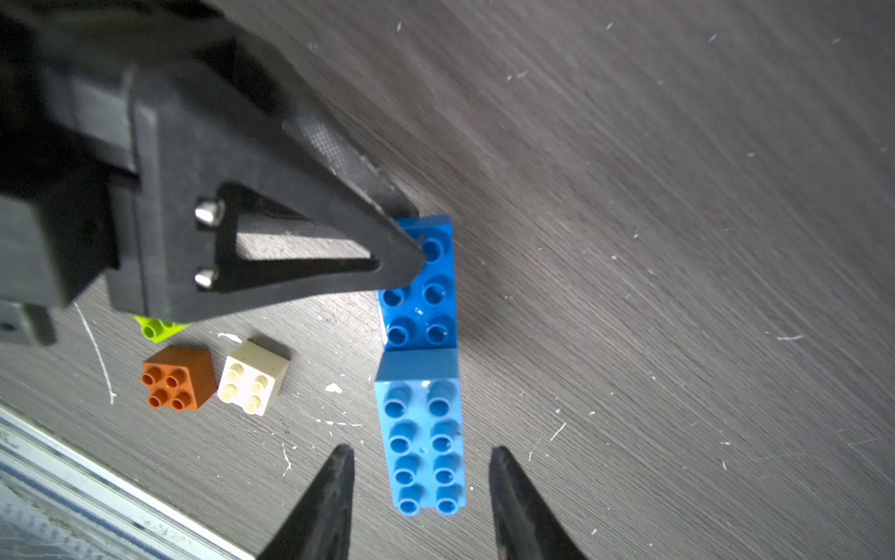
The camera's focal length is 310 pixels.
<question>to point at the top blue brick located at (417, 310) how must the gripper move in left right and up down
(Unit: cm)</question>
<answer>1.3cm left / 2.4cm up</answer>
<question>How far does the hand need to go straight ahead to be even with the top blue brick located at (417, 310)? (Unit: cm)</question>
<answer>4.3cm</answer>
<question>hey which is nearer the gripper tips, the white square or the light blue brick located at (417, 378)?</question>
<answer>the light blue brick</answer>
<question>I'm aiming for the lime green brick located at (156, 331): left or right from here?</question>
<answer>left</answer>
